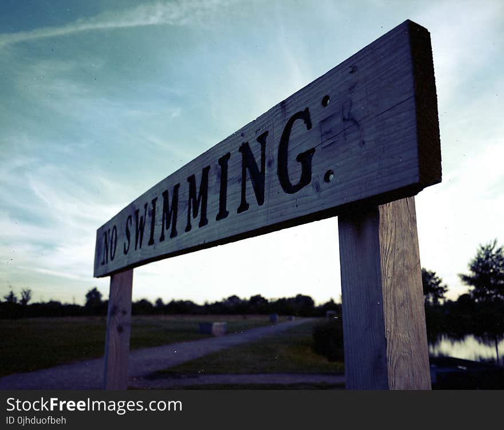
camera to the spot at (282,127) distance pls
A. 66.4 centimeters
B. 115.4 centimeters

B.

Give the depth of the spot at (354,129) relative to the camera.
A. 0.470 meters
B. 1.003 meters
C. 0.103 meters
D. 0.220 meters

B.

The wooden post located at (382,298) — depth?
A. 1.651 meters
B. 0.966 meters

B.

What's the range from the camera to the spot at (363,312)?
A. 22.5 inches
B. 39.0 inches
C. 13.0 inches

B.

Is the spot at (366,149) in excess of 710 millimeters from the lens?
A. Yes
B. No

A.

